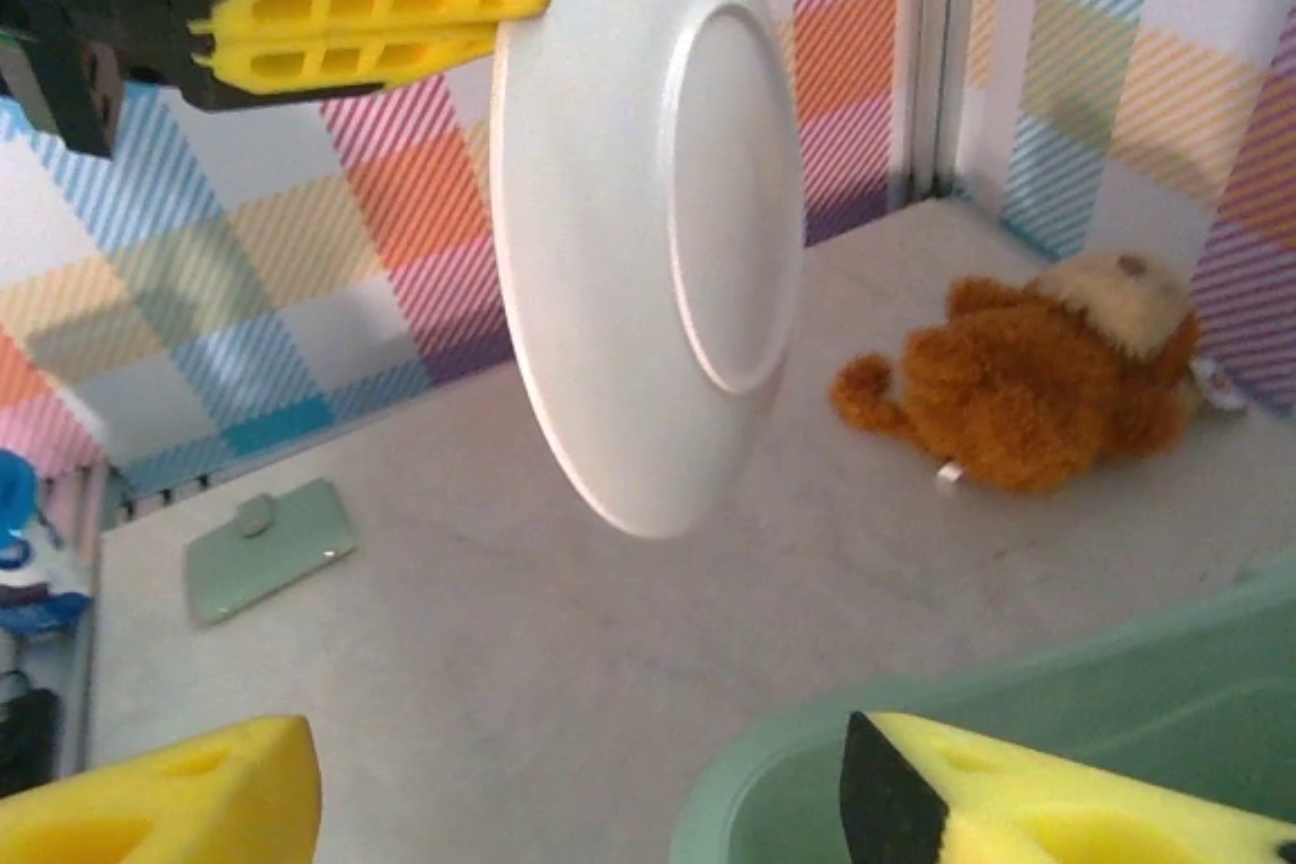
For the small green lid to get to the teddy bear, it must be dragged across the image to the right.
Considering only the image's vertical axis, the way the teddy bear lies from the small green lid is up.
